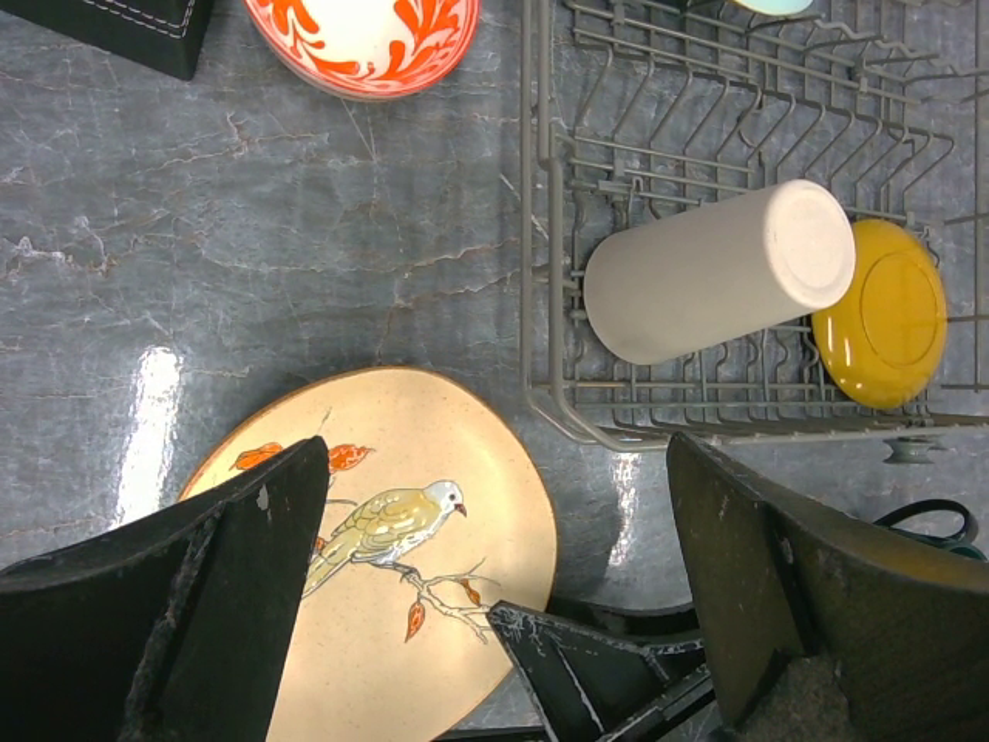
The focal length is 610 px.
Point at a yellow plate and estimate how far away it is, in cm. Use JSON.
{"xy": [881, 339], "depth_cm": 45.6}
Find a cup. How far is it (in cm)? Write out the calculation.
Pixel: (688, 282)
Endpoints: (587, 314), (850, 229)
Span in the image = sqrt((850 - 587)^2 + (314 - 229)^2) = 276 px
True span ≈ 14.5 cm
Distance from the camera = focal length * true span / span in the image = 610 * 14.5 / 276 = 32.0 cm
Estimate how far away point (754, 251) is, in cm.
26.8
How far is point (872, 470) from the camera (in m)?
0.499
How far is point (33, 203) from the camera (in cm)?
27.6
